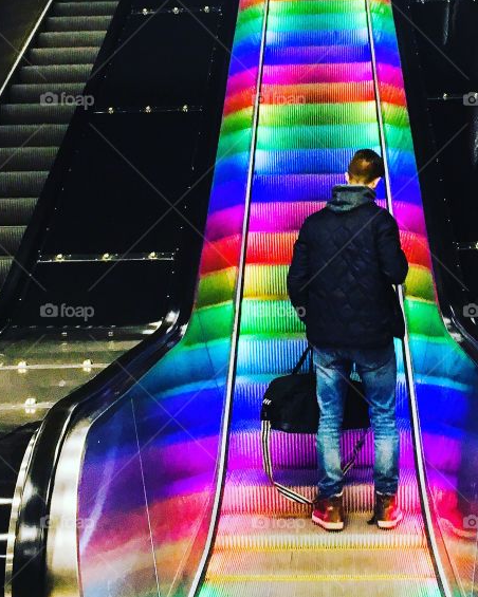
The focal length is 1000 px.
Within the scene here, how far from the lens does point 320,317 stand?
15.7ft

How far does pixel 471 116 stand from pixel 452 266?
7.73 feet

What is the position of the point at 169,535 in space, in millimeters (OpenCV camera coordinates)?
(-273, 930, 4071)

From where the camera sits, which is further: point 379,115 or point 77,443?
point 379,115

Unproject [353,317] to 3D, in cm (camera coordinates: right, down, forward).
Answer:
(54, 9, 469)

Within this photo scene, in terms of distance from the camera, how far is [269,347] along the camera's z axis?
6.47m

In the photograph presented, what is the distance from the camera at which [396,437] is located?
4.92 m

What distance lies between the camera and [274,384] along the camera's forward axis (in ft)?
17.4

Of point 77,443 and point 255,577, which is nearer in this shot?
point 77,443

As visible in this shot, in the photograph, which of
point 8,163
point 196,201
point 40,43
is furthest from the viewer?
point 40,43

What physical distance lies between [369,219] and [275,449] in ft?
5.63

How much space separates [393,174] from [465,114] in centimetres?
69

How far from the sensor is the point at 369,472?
568 cm

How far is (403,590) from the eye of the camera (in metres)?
4.34

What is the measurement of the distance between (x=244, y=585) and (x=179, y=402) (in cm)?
84

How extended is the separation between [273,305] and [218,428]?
126 centimetres

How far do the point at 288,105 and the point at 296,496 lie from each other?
3.97 meters

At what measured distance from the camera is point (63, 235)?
6.27 metres

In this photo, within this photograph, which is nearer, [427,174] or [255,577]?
[255,577]

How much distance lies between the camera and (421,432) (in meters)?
5.59

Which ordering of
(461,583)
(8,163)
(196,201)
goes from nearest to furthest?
1. (461,583)
2. (196,201)
3. (8,163)

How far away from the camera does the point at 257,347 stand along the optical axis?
21.2 feet

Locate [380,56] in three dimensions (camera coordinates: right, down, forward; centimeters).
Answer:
(125, -215, 872)
